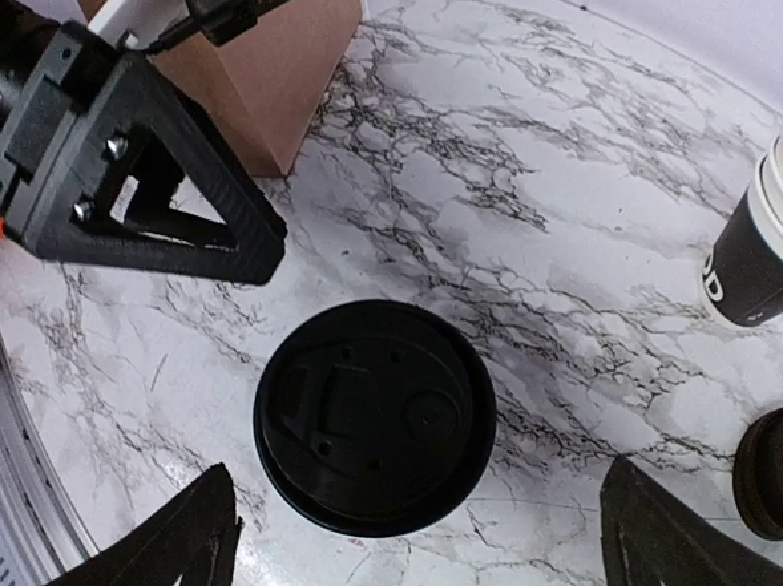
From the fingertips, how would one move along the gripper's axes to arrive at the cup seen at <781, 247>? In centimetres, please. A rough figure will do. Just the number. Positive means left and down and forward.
[-19, -1, 11]
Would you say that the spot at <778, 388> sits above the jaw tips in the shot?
Yes.
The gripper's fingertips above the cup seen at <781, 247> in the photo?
No.
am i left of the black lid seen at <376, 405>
No.
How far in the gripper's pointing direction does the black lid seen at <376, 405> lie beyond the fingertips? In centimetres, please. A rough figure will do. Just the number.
5
